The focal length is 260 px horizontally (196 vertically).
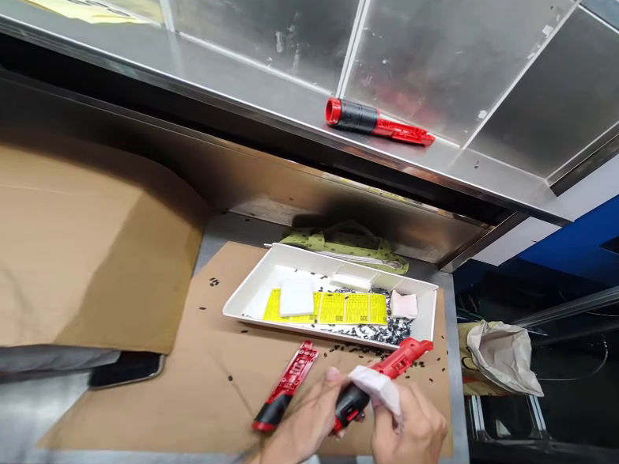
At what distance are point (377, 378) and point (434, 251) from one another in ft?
1.741

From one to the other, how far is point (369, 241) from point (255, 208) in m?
0.296

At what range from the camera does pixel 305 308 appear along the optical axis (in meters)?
0.545

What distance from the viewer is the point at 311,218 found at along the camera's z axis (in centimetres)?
71.3

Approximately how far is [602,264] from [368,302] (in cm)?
74.3

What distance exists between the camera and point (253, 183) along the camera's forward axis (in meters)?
0.650

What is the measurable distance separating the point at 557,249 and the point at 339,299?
24.18 inches

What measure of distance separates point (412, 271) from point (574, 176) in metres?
0.485

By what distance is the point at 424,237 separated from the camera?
64.8cm

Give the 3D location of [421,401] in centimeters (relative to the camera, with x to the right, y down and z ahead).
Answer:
(10.3, 22.3, 21.8)

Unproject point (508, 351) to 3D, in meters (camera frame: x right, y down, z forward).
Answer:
(0.756, 0.635, 0.789)

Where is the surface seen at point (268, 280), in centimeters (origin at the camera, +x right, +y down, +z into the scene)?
(-8.2, 13.6, 60.2)

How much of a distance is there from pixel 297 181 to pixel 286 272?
0.262m

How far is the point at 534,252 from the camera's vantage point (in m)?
0.559

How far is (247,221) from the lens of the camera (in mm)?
763

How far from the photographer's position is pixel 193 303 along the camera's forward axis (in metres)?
0.567

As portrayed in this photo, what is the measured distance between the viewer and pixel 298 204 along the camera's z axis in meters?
0.677

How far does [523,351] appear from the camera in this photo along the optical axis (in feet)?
2.319
